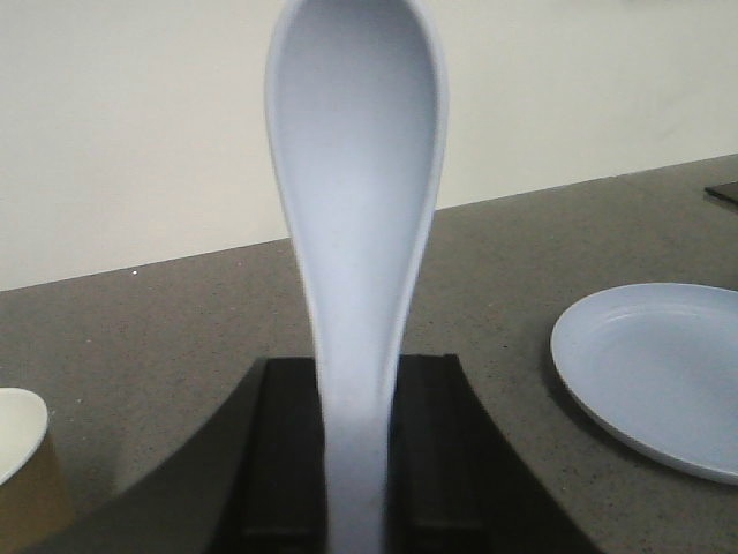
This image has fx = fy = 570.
What is the range offset of the point at (158, 433) behind the point at (409, 152)? Report lengths in cm. -> 34.9
Is the point at (234, 37) in excess of 150 centimetres from the lens? -> no
What's the distance to the point at (623, 299) from the camera position? Report lengths in cm. -> 51.9
Which is closer: the point at (399, 361), the point at (483, 533)? -> point at (483, 533)
